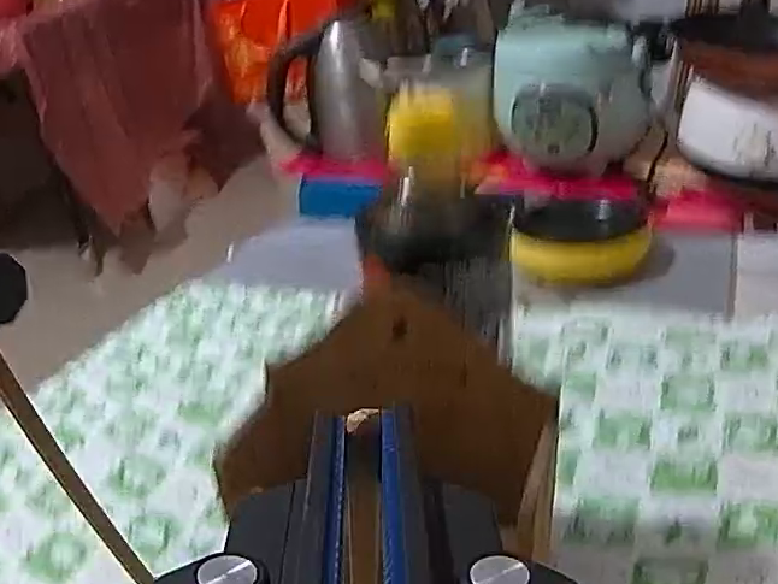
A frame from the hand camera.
With view-space z negative in front of the camera, would the kettle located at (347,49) or the soy sauce bottle located at (426,235) have a z of smaller magnitude? Answer the kettle or the soy sauce bottle located at (426,235).
Answer:
the soy sauce bottle
If the lens is focused on the soy sauce bottle located at (426,235), should I tell the photographer to turn the focus nearer or farther to sharpen the kettle?
Answer:
farther
Suppose the photo is turned upside down. Does the soy sauce bottle located at (426,235) end up nearer the top than the kettle?
Answer:
yes
